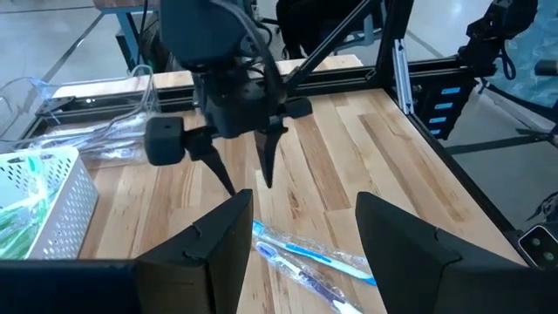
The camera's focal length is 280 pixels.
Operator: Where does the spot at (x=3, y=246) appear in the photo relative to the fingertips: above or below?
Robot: Below
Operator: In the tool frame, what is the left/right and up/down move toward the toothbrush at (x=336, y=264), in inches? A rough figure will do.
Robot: Right: 2 in, then down: 7 in
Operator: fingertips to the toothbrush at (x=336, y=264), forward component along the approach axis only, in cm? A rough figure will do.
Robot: Approx. 18 cm
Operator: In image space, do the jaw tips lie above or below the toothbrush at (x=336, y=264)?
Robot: Above
